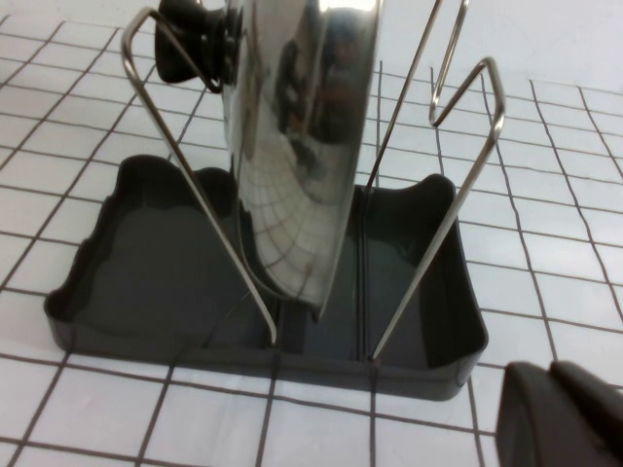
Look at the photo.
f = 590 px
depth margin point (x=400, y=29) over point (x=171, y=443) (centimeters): 27.3
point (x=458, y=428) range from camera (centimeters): 28.1
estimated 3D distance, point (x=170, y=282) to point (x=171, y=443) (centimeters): 9.4
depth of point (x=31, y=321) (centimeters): 29.4
